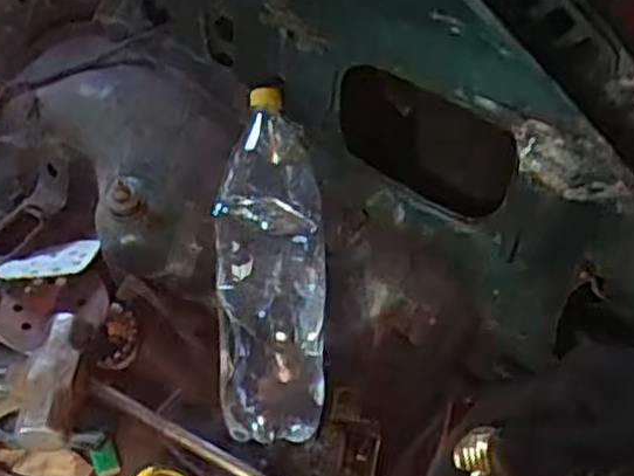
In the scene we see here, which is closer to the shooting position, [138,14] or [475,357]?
[475,357]

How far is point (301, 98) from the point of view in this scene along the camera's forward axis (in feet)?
2.78

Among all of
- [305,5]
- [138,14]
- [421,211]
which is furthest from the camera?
[138,14]

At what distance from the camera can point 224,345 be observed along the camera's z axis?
0.80 meters

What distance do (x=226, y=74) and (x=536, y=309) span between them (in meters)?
0.41

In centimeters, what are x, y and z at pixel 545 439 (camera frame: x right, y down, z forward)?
(9.9, 8.7, 35.1)

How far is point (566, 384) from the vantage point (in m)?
0.36

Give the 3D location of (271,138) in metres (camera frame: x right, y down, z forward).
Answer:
(-0.047, -0.103, 0.839)

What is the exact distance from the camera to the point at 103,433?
2.493 ft

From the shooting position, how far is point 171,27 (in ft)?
2.93

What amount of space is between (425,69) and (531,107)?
0.11 meters

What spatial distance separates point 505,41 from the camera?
0.56m

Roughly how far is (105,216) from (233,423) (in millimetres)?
243

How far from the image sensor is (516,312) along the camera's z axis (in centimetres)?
79.1

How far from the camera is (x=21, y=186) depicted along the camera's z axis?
1048 millimetres

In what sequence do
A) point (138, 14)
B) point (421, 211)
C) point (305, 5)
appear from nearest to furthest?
point (305, 5), point (421, 211), point (138, 14)

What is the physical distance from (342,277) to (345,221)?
0.06 meters

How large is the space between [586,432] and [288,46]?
0.52 m

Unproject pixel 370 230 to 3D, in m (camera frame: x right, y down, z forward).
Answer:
(0.053, -0.007, 0.819)

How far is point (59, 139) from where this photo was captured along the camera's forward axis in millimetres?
924

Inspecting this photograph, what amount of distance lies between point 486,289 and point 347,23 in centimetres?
28.4
